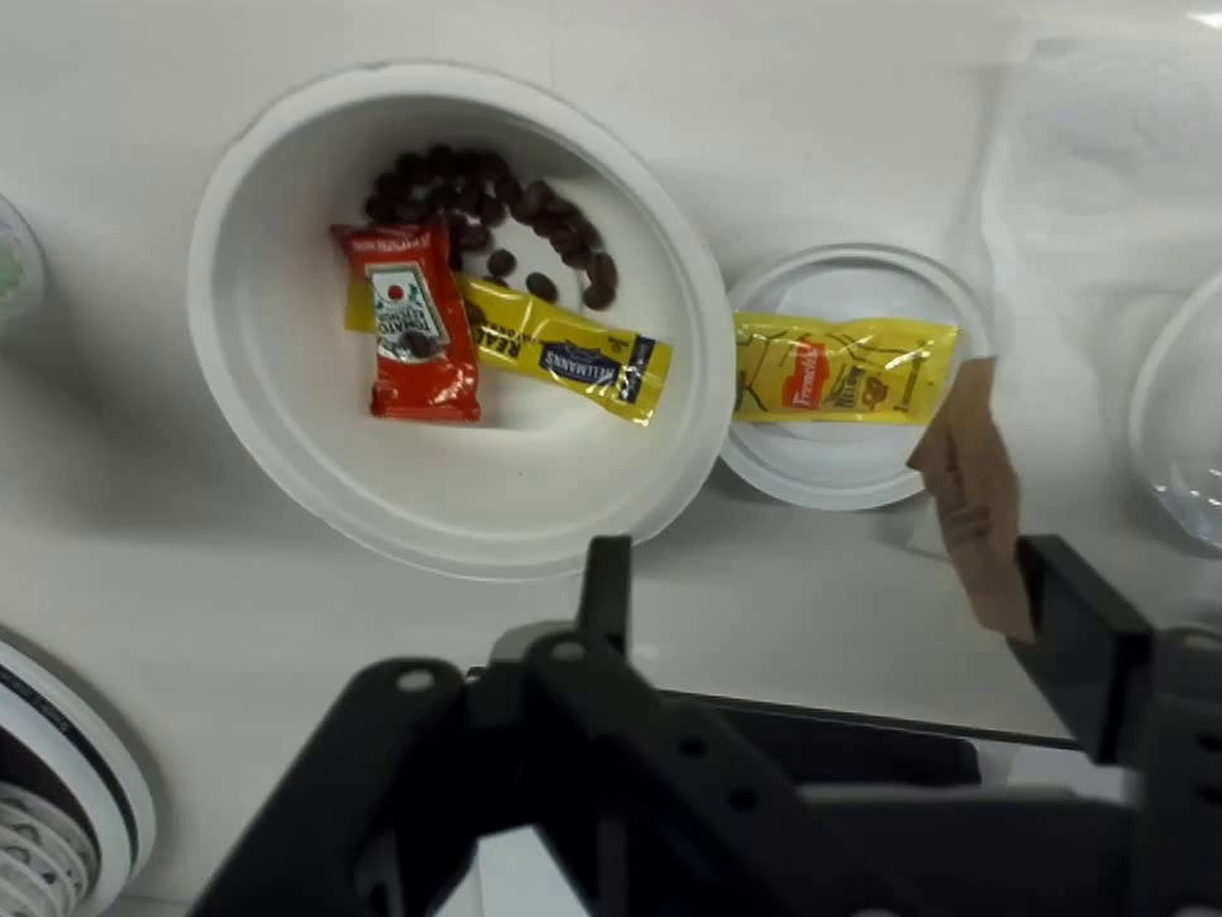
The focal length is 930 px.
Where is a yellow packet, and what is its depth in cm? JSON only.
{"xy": [848, 369], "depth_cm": 28.1}
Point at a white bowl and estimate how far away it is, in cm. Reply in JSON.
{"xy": [527, 490], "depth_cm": 29.9}
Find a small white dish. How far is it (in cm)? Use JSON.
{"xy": [848, 473], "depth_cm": 30.0}
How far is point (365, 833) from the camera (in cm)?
8.9
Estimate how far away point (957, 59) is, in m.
0.24
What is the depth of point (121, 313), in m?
0.32
